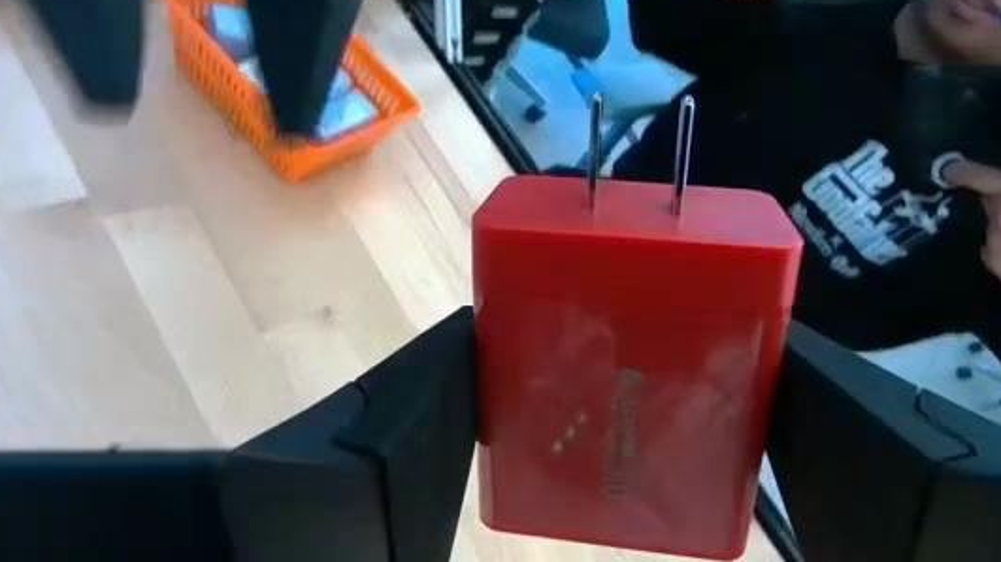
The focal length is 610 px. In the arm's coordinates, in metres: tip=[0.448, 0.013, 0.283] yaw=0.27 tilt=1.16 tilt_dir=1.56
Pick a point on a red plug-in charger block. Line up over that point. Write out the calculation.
Red plug-in charger block: at (628, 363)
Spot straight below the gripper: (612, 335)
Error right in the image ~ -0.007 m (as if seen from straight overhead; perspective puts the point's pixel right of the landing spot)
Error up in the image ~ -0.014 m
Image right, in the arm's axes = (cos(yaw), sin(yaw)) = (cos(0.27), sin(0.27)) = (0.964, 0.267)
Image up, in the arm's axes = (-sin(yaw), cos(yaw)) = (-0.267, 0.964)
Move = error right * image right + error up * image up = -0.007 * (0.964, 0.267) + (-0.014) * (-0.267, 0.964) = (-0.003, -0.015) m
Target = tip + move = (0.448, 0.013) + (-0.003, -0.015) = (0.445, -0.002) m
Length of the move = sqrt((-0.003)**2 + (-0.015)**2) = 0.015 m
Lined up before moving (within 0.02 m)? 0.015 < 0.02, so yes
